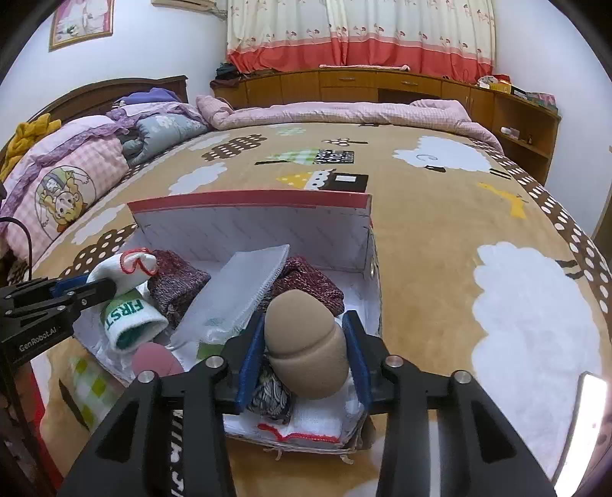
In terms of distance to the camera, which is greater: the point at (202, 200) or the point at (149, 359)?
point at (202, 200)
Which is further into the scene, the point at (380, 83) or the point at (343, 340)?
point at (380, 83)
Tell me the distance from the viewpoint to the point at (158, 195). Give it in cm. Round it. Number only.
49
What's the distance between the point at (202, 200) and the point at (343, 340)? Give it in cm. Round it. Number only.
17
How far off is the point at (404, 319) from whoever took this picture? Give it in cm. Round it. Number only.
18
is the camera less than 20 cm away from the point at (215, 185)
no
